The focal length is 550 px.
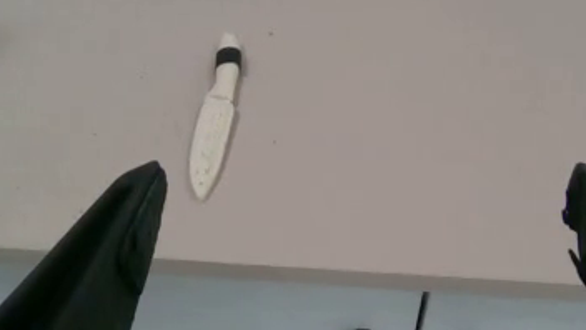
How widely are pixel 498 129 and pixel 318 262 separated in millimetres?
180

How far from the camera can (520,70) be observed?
458 millimetres

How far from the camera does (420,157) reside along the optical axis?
0.390 meters

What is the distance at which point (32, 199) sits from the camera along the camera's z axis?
0.380 metres

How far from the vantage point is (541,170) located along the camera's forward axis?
37.5 centimetres

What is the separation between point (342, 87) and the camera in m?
0.452

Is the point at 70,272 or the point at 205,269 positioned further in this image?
the point at 205,269

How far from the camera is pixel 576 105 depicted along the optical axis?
1.383ft

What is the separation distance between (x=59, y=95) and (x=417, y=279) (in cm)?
32.2

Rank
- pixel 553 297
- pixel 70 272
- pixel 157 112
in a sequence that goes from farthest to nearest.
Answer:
pixel 157 112 > pixel 553 297 > pixel 70 272

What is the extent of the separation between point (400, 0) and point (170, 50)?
230 millimetres

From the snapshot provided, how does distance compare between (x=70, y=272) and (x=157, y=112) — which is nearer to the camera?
(x=70, y=272)

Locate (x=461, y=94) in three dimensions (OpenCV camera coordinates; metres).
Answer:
(0.138, -0.057, 0.438)

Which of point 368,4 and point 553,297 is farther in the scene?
point 368,4

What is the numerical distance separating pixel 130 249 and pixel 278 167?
0.959 feet

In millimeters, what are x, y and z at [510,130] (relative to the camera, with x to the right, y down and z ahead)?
(166, -26, 405)

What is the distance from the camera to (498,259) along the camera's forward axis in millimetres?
330

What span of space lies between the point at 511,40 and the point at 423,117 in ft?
0.469

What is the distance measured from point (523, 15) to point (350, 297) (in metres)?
0.336

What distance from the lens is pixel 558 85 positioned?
0.441 meters

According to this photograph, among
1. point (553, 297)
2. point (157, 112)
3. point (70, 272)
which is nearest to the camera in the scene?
point (70, 272)

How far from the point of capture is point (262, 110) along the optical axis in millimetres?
435

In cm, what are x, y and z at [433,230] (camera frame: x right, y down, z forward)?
(9.2, 4.3, 34.6)
